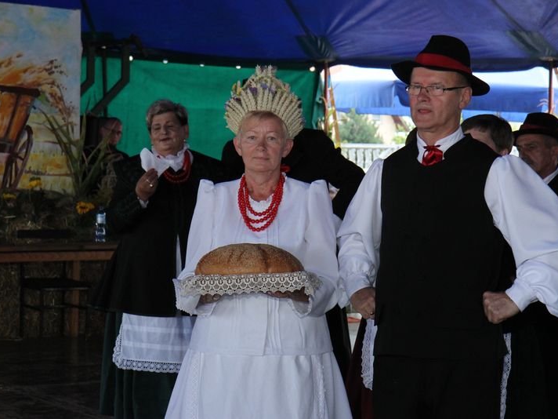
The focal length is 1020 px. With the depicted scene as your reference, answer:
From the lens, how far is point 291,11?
36.8 ft

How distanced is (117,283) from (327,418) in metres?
1.64

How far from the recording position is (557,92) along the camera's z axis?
1229cm

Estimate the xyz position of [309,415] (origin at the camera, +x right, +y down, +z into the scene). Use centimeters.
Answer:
(10, 68, 337)

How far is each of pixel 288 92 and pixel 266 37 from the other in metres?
8.21

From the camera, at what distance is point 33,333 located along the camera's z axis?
894 centimetres

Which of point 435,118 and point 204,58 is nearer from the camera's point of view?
point 435,118

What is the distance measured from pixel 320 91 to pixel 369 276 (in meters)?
8.89

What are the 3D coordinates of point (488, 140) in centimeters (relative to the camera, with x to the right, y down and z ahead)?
(89, -29, 433)

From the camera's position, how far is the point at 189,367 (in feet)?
11.3

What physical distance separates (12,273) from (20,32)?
235 cm

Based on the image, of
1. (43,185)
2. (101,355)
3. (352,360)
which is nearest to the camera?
(352,360)

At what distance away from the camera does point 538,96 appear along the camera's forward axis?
12.4 metres

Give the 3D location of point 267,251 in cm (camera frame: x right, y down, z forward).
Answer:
(-4, 13, 321)

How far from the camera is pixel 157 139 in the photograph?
4696 millimetres

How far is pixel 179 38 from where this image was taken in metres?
11.3

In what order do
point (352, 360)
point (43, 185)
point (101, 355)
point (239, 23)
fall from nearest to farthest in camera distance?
point (352, 360)
point (101, 355)
point (43, 185)
point (239, 23)

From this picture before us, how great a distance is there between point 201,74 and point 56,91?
7.51 feet

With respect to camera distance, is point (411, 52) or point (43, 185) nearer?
point (43, 185)

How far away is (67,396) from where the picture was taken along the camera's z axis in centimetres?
650

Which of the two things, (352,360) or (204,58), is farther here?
(204,58)

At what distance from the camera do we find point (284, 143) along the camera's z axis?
11.6ft

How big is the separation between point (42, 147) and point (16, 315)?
5.52ft
